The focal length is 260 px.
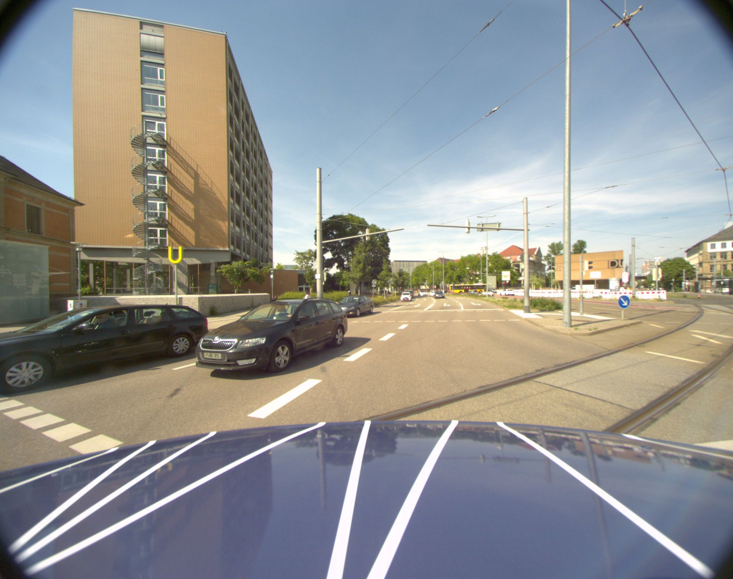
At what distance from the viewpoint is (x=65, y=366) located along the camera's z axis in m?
4.83

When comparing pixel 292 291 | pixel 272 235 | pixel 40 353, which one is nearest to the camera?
pixel 40 353

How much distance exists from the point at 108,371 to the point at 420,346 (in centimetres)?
797

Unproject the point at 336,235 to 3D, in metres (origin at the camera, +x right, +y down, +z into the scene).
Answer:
(-6.99, -12.66, 60.72)

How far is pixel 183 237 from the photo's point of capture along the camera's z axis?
1405 inches

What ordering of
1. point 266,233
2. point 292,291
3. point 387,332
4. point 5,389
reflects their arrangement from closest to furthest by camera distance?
point 5,389 → point 387,332 → point 292,291 → point 266,233

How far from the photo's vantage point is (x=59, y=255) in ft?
81.6

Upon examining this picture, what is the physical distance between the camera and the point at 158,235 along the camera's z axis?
35.2 metres

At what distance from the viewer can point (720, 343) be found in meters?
8.29

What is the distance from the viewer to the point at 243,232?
44.3 metres

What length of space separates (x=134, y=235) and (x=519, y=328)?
148 feet

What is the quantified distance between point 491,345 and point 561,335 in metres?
2.85

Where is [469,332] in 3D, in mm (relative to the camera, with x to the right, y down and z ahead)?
(4504, 1891, 11195)

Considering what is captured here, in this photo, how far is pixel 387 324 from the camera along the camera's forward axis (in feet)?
47.8

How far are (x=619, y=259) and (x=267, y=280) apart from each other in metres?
58.1

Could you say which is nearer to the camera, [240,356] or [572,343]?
[240,356]

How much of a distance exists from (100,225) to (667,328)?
177 ft

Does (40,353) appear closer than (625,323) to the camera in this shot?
Yes

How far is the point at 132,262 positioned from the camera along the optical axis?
114 ft

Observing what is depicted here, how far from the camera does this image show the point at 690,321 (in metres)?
14.0

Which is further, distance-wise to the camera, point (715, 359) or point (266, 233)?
point (266, 233)

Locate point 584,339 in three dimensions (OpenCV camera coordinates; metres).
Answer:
(7.11, 1.63, 8.35)

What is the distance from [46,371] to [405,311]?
2018 cm
